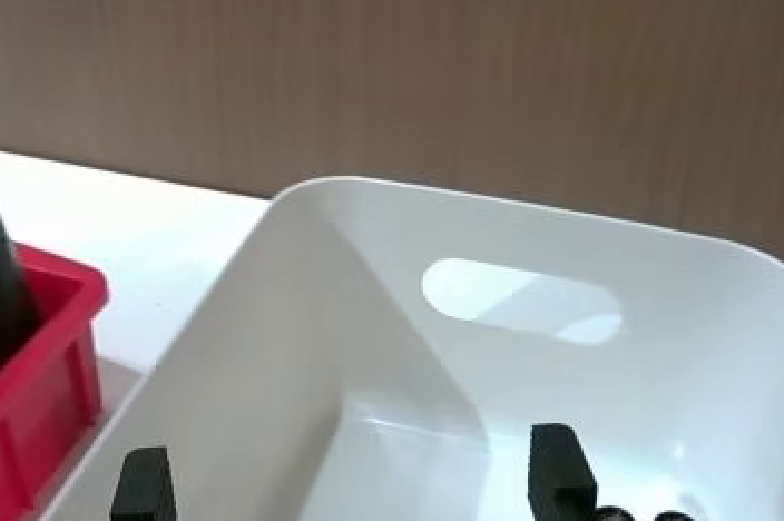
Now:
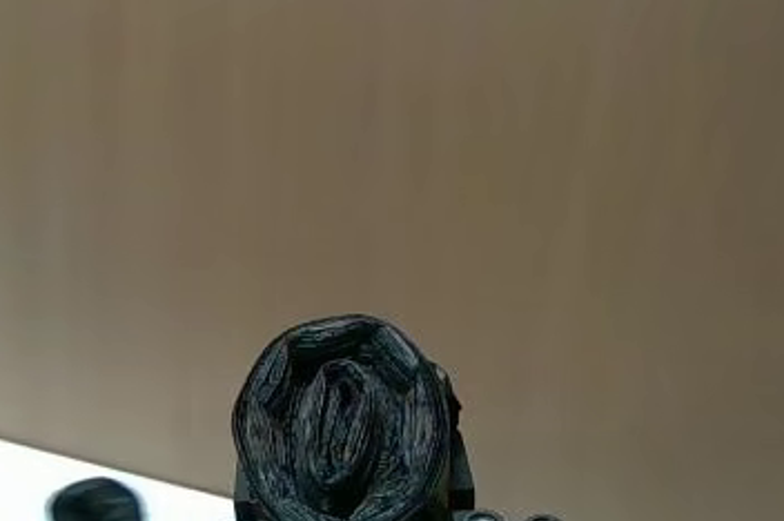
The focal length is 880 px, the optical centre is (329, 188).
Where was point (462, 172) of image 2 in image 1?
out of view
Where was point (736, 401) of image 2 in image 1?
[725, 13]
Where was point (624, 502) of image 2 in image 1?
[593, 149]
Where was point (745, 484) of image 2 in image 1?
[733, 116]
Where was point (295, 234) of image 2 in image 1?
out of view
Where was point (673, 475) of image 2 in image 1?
[649, 112]
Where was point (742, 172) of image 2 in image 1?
out of view
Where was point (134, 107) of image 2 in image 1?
out of view
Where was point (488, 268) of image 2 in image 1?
out of view
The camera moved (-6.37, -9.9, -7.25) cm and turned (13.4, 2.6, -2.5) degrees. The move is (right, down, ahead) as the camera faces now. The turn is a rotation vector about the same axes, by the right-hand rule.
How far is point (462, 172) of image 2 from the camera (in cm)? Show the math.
Same point in image 1: out of view, so can't triangulate
Estimated depth ≈ 50.9 cm
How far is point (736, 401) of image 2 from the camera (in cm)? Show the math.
Same point in image 1: (725, 13)
Lens distortion: small
Corrected for the turn = (725, 13) rotated by (-13.4, -2.6, 2.5) degrees = (674, 238)
Parallax in y = 238 − 401 = -163 px
Pixels from centre = 238 − 188 = 50 px
Depth = (focal length × move down − pixels from centre × move ahead) / parallax = (880 × (-9.9) − 50 × (-7.25)) / (-163) = (-8712 − (-362.5)) / (-163) = -8349.5 / (-163) = 51.2 cm
